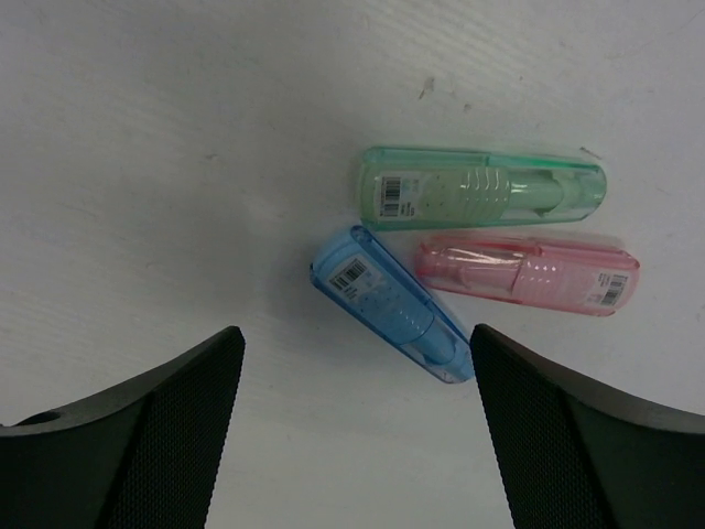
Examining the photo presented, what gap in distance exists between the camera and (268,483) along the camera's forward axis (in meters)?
0.218

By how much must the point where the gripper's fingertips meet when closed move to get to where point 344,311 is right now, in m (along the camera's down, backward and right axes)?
(-0.002, -0.022, -0.005)

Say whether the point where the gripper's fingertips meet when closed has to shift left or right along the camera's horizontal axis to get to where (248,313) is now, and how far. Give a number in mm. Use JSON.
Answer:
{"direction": "left", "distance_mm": 42}

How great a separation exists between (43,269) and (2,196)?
0.027m

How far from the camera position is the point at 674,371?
0.203 m

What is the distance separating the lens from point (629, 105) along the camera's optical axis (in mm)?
141

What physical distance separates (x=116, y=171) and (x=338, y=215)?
0.073m

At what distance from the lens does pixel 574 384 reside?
90 millimetres

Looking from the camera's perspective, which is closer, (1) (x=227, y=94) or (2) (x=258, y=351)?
(1) (x=227, y=94)

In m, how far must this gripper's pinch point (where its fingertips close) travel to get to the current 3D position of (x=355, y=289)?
0.012

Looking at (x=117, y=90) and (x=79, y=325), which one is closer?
(x=117, y=90)

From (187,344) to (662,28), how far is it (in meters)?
0.197

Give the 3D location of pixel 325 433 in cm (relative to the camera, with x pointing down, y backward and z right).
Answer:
(7.7, -20.4, -1.7)

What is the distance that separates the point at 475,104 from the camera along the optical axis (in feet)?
0.450

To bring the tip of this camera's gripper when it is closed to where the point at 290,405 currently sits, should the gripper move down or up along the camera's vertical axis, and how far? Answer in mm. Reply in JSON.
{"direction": "down", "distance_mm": 42}

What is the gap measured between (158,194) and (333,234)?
0.197ft

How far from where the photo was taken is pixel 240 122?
13.4cm

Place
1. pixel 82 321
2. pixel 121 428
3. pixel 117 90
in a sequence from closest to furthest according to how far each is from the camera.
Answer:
pixel 121 428, pixel 117 90, pixel 82 321

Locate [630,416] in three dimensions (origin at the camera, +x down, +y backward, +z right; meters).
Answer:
(0.023, -0.069, 0.044)

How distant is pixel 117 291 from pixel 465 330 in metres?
0.136

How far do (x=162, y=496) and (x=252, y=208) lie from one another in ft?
0.297

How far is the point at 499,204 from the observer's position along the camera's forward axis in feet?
0.462

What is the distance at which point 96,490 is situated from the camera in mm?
67

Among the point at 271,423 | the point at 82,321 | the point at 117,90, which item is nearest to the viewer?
the point at 117,90

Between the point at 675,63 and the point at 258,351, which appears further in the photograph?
the point at 258,351

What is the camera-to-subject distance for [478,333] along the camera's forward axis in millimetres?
144

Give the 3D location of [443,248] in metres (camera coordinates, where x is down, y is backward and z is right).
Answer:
(-0.008, -0.152, 0.029)
